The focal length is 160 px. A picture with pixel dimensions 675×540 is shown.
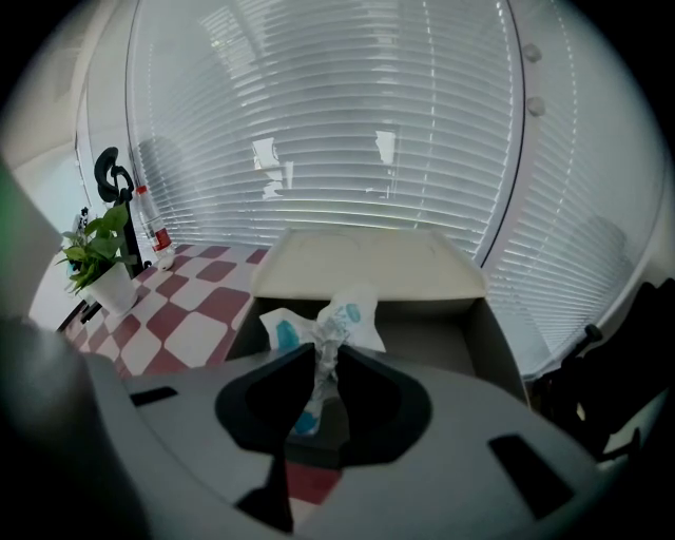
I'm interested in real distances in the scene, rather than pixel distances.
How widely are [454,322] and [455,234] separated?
183 millimetres

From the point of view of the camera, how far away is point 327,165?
0.254 metres

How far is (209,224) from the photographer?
0.397 m

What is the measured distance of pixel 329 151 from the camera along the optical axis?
23.9cm

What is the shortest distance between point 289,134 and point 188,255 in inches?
16.64

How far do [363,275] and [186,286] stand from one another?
35.3 centimetres

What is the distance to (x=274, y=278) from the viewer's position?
159 mm

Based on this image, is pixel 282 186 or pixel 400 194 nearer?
pixel 400 194

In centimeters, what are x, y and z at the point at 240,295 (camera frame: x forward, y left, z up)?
(24.8, 15.4, -4.4)

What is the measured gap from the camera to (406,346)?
0.523 ft

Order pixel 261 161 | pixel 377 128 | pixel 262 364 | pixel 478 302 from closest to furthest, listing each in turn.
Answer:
pixel 262 364 → pixel 478 302 → pixel 377 128 → pixel 261 161

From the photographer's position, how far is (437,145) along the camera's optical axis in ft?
0.620

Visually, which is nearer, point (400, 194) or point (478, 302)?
point (478, 302)

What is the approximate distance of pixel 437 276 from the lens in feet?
0.501

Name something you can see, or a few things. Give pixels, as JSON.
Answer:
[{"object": "crumpled white wrapper", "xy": [328, 328]}, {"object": "open box", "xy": [495, 339]}]

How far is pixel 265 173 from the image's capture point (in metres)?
0.284

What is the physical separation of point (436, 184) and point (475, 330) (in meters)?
0.233

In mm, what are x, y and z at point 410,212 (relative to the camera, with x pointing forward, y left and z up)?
(266, -145, 106)
